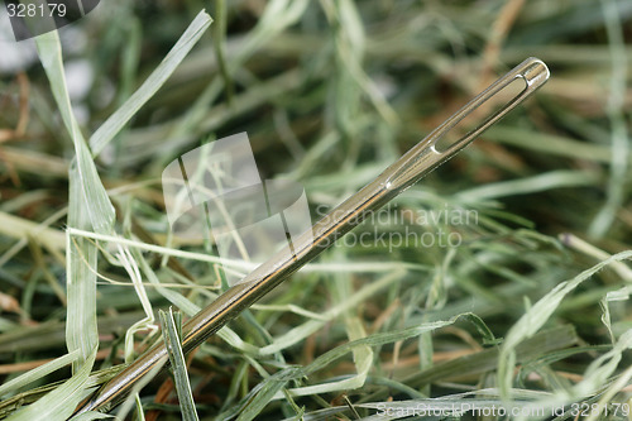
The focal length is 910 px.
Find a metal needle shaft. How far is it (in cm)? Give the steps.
Pixel: (329, 229)
Opposite edges: (79, 411), (545, 66)
Span in the image = √((545 - 79)² + (411 - 66)²) = 580 px
Real span ≈ 4.5 cm
Distance = focal length × real span / span in the image = 910 × 4.5 / 580 = 7.1 cm
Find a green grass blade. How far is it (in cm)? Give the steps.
Pixel: (151, 84)
Opposite edges: (92, 153), (209, 17)
Span in the image = √((209 - 92)² + (153 - 17)²) = 179 px
Real span ≈ 1.5 cm
Distance = focal length × real span / span in the image = 910 × 1.5 / 179 = 7.6 cm
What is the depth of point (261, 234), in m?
0.093
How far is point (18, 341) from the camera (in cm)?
8.2
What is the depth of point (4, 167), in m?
0.101
